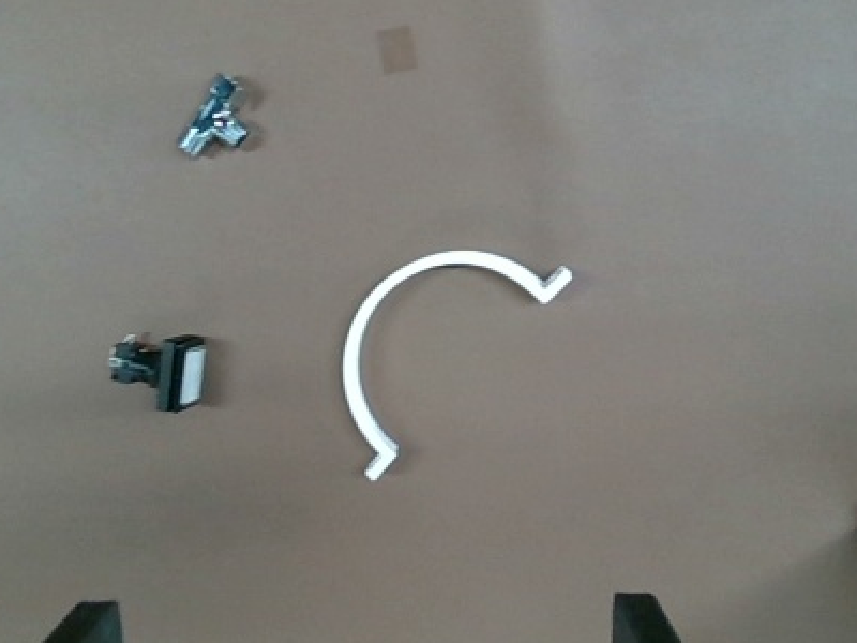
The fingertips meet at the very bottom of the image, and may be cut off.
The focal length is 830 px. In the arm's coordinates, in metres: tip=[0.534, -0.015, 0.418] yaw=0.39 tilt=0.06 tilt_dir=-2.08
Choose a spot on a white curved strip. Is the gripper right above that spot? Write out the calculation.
White curved strip: pixel (356, 356)
Spot straight below the gripper: (439, 312)
Gap right in the image ≈ -0.058 m
Gap up in the image ≈ -0.028 m
Image right, in the arm's axes = (cos(yaw), sin(yaw)) = (cos(0.39), sin(0.39)) = (0.925, 0.380)
Image up, in the arm's axes = (-sin(yaw), cos(yaw)) = (-0.380, 0.925)
Move = gap right × image right + gap up × image up = -0.058 × (0.925, 0.380) + (-0.028) × (-0.380, 0.925) = (-0.043, -0.048) m
Target = tip + move = (0.534, -0.015) + (-0.043, -0.048) = (0.491, -0.063) m
Distance to move = √((-0.043)² + (-0.048)²) = 0.064 m
Lined up (within 0.02 m)? 0.064 ≥ 0.02, so no
